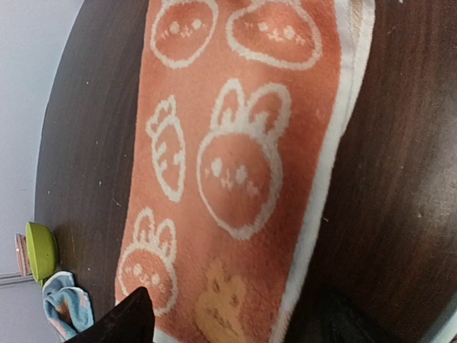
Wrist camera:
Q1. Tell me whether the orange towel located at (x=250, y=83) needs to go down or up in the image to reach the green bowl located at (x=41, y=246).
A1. down

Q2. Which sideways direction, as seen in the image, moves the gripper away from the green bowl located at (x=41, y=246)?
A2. right

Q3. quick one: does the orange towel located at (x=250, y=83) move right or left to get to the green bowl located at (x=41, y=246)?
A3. left

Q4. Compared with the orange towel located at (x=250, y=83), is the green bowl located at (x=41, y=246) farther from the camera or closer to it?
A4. farther

